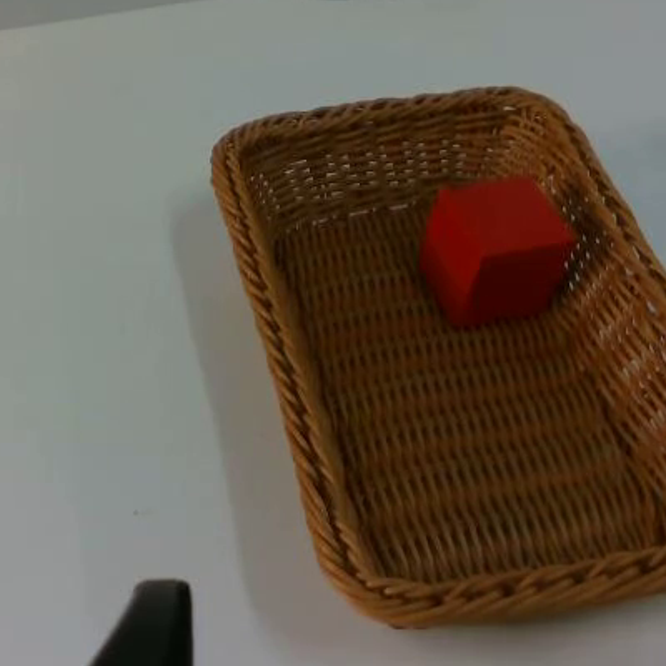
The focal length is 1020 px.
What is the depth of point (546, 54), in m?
0.682
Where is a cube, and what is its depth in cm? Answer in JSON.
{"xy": [495, 250], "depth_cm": 46.8}
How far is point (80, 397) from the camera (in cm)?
50.8
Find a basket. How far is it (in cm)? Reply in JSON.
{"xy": [267, 300], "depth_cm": 45.7}
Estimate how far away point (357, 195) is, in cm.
56.6
